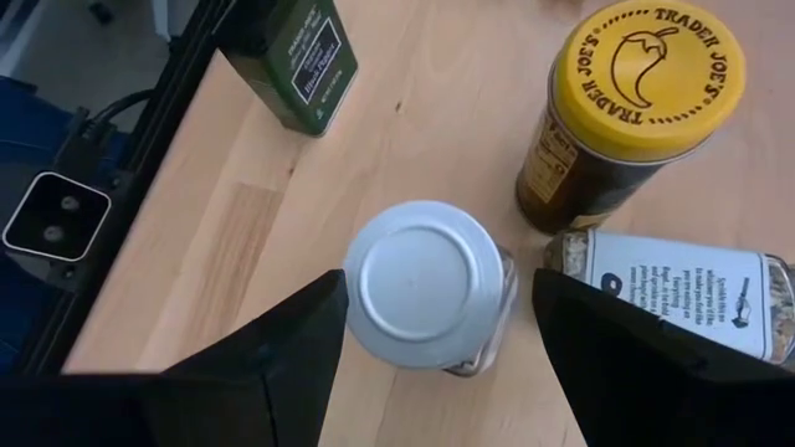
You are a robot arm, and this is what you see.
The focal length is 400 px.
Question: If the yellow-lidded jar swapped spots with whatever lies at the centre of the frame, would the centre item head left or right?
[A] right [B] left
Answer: A

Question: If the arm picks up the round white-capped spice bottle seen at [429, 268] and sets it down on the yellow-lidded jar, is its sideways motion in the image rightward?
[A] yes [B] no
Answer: A

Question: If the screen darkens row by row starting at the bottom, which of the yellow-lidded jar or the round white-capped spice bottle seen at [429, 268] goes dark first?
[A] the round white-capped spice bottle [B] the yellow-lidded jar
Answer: A

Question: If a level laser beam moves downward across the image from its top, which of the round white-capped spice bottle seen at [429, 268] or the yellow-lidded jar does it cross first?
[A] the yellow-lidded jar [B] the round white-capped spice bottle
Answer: A

